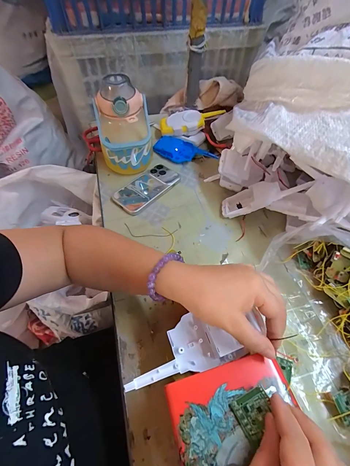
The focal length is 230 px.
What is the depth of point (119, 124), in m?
0.43
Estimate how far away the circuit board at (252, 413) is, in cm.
20.7
